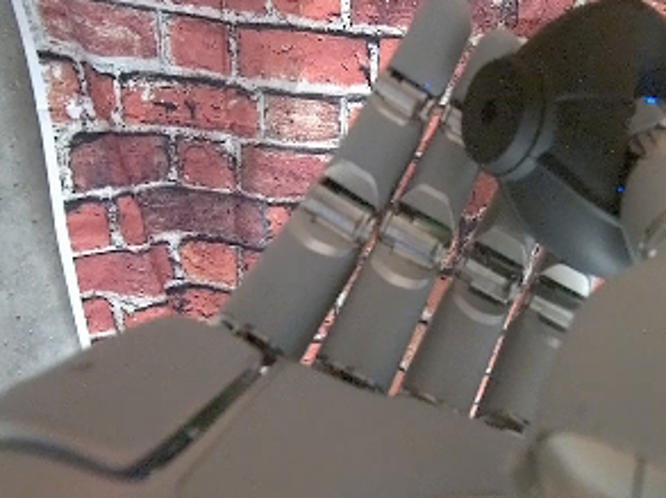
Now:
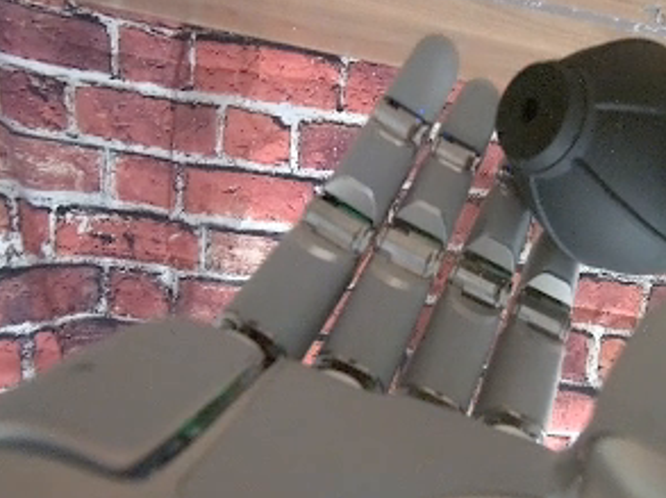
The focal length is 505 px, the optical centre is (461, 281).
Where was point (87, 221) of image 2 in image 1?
[149, 89]
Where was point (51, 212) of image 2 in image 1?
[114, 79]
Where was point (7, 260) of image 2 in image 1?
[83, 124]
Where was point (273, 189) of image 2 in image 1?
[327, 48]
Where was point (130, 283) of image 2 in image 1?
[196, 151]
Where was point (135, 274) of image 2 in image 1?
[199, 142]
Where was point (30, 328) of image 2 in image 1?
[112, 192]
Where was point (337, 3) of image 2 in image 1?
out of view
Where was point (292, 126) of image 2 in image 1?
out of view
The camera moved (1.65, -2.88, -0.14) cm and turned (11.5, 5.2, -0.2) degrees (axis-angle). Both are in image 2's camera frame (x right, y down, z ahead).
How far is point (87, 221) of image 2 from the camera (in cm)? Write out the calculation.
Same point in image 1: (149, 89)
Lens distortion: small, but non-square pixels can throw off triangulation
Depth ≈ 63.7 cm
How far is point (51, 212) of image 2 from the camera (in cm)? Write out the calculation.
Same point in image 1: (114, 79)
Lens distortion: small, but non-square pixels can throw off triangulation
Depth ≈ 62.0 cm
